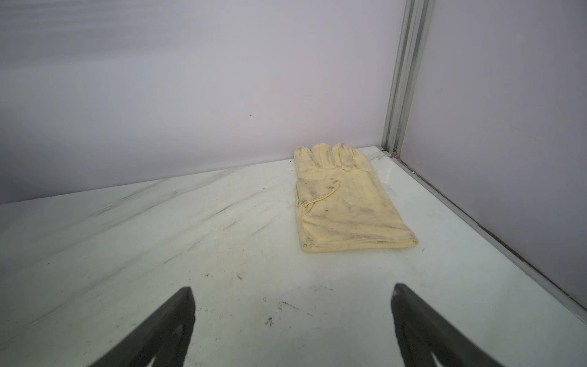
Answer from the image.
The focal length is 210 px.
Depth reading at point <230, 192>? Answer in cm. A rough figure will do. 34 centimeters.
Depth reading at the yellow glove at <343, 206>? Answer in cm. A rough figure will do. 29 centimeters.
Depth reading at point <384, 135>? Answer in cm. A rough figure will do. 47 centimeters.
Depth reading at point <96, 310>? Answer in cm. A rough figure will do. 20 centimeters.
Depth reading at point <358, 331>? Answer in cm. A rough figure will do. 17 centimeters.
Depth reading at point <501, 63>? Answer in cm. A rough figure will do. 25 centimeters.
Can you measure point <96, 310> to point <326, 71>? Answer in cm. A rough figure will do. 44 centimeters.
